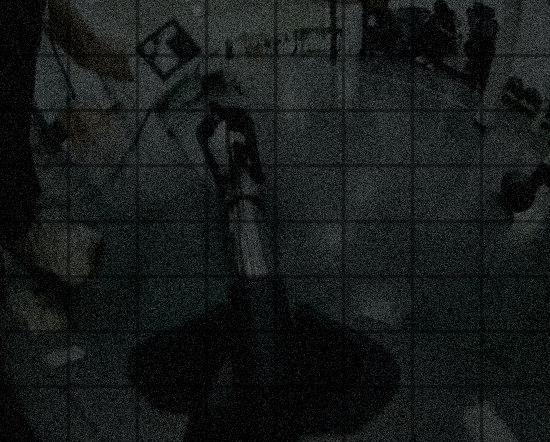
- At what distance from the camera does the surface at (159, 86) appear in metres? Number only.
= 0.13
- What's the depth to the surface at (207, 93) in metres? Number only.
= 0.17
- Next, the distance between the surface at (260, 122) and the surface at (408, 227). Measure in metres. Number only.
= 0.23
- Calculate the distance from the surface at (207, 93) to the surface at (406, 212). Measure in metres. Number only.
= 0.29
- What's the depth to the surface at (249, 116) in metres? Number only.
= 0.19
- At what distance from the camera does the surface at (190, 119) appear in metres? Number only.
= 0.17
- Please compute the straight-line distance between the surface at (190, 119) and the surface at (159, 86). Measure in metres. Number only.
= 0.05
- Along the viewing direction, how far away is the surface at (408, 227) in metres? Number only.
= 0.20
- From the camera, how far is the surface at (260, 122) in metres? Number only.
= 0.19
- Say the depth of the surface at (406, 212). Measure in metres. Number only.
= 0.22
